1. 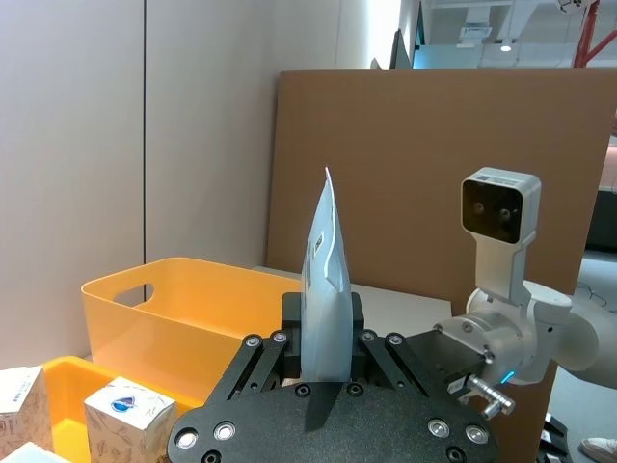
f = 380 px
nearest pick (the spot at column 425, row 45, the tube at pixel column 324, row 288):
the tube at pixel column 324, row 288
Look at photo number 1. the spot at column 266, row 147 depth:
97 cm
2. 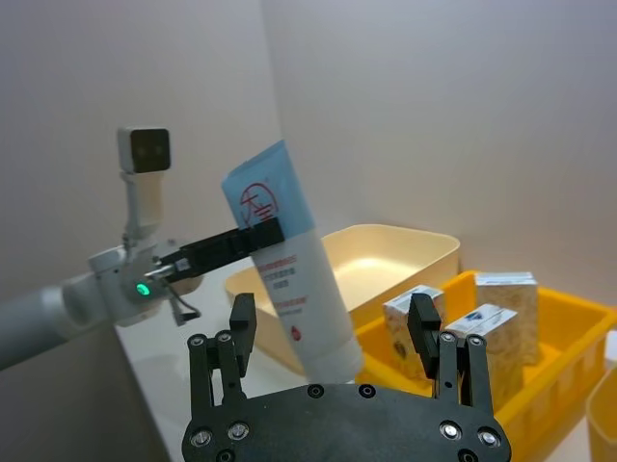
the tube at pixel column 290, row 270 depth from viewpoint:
27 cm
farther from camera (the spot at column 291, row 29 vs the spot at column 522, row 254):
the spot at column 291, row 29
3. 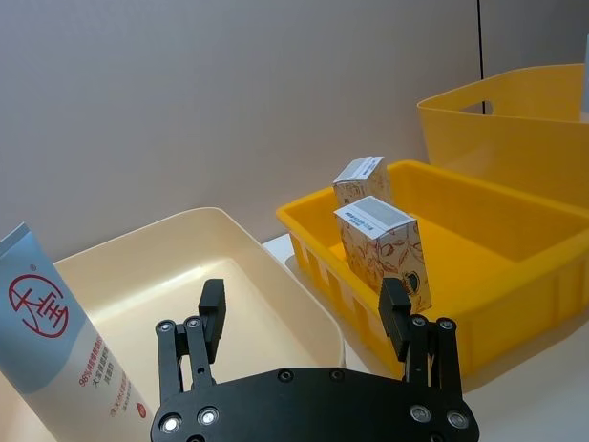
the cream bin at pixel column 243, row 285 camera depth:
42 cm
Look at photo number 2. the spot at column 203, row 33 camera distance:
83 cm
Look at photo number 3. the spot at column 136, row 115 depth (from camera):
41 cm
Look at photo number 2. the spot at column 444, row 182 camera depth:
62 cm
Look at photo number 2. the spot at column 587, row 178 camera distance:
45 cm
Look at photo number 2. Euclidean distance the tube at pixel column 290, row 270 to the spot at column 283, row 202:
5 cm
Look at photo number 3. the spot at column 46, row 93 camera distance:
37 cm
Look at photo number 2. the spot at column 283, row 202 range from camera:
26 cm
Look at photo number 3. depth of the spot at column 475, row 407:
24 cm
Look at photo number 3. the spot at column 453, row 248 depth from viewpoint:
38 cm
